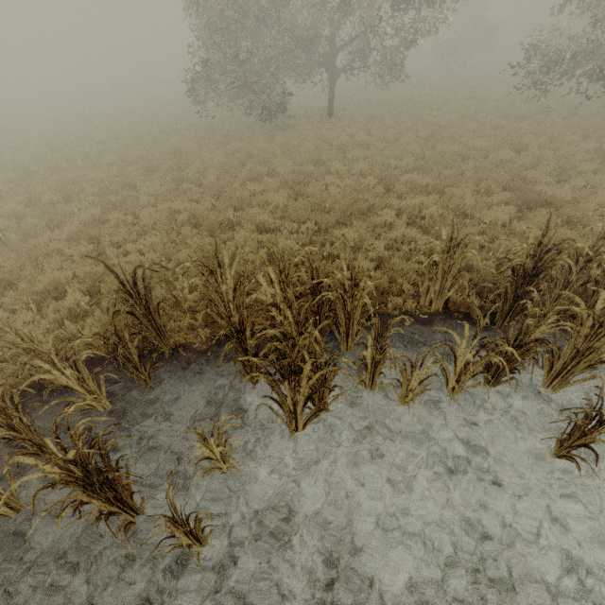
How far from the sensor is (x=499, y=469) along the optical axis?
368 cm

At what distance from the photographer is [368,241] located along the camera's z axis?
23.7 feet

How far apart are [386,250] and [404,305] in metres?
1.57

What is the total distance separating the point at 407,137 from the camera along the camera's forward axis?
45.1 ft

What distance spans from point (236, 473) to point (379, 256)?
5.07m

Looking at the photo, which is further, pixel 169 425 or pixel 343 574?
pixel 169 425

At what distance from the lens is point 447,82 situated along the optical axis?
97.7 ft

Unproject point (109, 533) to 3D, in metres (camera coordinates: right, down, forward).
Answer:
(-2.16, 2.59, 3.38)

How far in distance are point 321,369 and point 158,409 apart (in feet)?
8.84

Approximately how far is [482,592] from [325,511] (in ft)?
5.29

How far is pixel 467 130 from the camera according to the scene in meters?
14.4

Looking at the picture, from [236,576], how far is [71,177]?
1490 centimetres

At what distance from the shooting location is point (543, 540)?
3.17 m

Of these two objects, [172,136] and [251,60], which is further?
[172,136]

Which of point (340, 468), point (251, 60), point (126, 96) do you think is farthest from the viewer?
point (126, 96)

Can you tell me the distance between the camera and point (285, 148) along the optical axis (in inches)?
540

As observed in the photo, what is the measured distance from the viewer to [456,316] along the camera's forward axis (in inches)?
216

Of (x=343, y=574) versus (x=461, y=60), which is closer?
(x=343, y=574)

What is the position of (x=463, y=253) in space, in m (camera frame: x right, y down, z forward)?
(2.51, -0.76, 4.72)

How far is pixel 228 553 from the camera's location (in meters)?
3.22

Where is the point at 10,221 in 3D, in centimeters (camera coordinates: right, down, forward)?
(-905, -251, 939)

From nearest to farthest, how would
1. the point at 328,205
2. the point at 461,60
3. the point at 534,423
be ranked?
the point at 534,423 → the point at 328,205 → the point at 461,60
